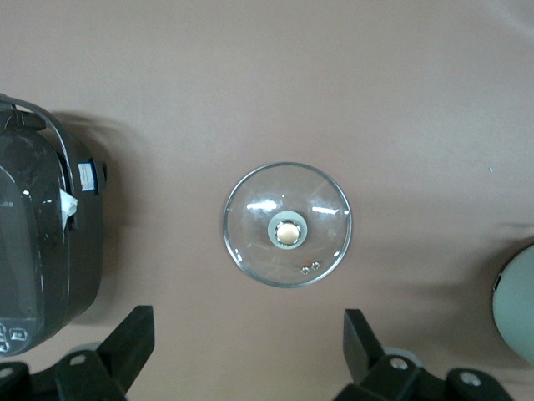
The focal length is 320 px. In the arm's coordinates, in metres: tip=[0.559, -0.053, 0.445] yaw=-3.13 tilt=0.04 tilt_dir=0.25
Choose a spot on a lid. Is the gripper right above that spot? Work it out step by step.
Lid: pixel (288, 217)
Spot straight below the gripper: (273, 214)
Error right in the image ≈ 0.027 m
Error up in the image ≈ -0.001 m
Image right, in the arm's axes = (cos(yaw), sin(yaw)) = (cos(-3.13), sin(-3.13)) = (-1.000, -0.012)
Image up, in the arm's axes = (-sin(yaw), cos(yaw)) = (0.012, -1.000)
Move = error right × image right + error up × image up = 0.027 × (-1.000, -0.012) + (-0.001) × (0.012, -1.000) = (-0.027, 0.001) m
Target = tip + move = (0.559, -0.053) + (-0.027, 0.001) = (0.532, -0.052) m
Length of the move = √((-0.027)² + 0.001²) = 0.027 m
Lined up (within 0.02 m)? 0.027 ≥ 0.02, so no
